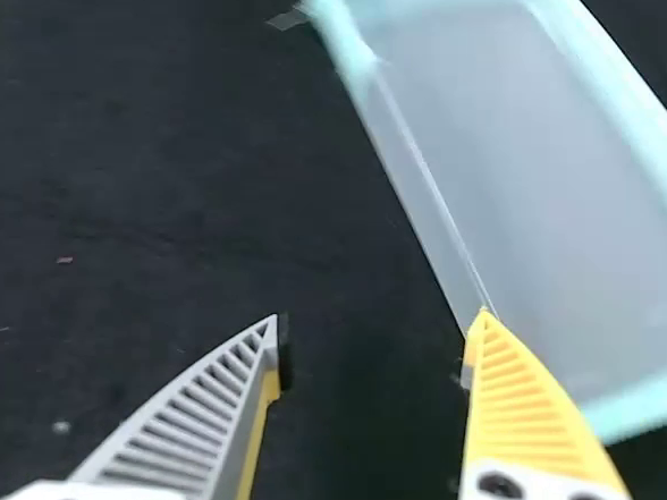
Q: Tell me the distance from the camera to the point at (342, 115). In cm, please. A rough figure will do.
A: about 23 centimeters
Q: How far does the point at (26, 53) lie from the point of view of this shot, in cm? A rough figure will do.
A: about 23 centimeters
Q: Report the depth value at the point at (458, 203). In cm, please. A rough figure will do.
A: about 21 centimeters
